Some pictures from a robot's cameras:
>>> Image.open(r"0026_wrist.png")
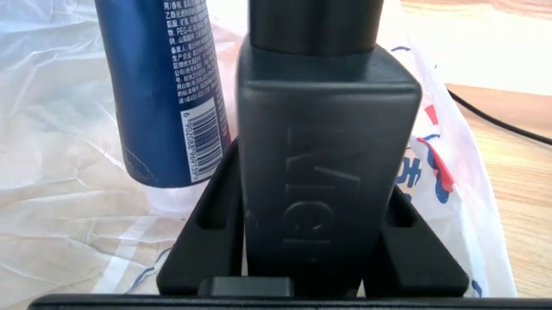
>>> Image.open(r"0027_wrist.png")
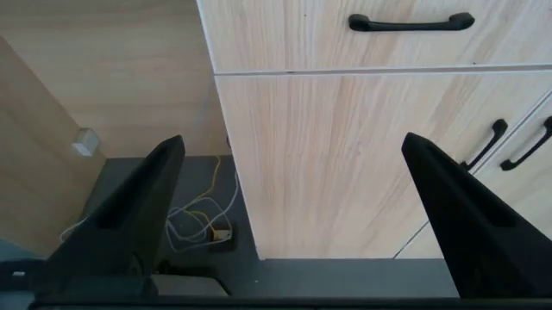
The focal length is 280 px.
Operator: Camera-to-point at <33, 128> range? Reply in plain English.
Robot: Looks like 96.1 cm.
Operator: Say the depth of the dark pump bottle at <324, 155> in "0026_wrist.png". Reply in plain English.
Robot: Its depth is about 6.0 cm.
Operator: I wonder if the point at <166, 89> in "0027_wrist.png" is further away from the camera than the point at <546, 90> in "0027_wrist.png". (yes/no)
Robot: Yes.
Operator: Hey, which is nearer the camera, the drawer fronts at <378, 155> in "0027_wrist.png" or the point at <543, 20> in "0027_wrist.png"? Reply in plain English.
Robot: Pretty sure it's the point at <543, 20> in "0027_wrist.png".
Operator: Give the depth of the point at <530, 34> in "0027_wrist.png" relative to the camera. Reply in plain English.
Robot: 34.7 cm or so.
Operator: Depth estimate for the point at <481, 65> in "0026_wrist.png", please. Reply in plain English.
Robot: I'd say 37.9 cm.
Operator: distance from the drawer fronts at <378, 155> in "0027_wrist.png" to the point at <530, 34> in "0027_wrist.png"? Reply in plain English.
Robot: Somewhere around 27.5 cm.
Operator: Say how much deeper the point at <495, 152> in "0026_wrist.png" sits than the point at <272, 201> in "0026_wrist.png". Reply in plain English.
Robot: The gap is 16.3 cm.
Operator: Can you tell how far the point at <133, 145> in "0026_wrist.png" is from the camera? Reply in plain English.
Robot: Looks like 12.6 cm.
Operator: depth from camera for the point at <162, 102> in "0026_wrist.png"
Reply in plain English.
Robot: 11.3 cm, roughly.
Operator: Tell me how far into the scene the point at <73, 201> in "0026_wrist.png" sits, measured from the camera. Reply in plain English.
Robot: It's about 15.1 cm away.
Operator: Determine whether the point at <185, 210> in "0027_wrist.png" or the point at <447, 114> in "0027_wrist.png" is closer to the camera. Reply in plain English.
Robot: Should be the point at <447, 114> in "0027_wrist.png".
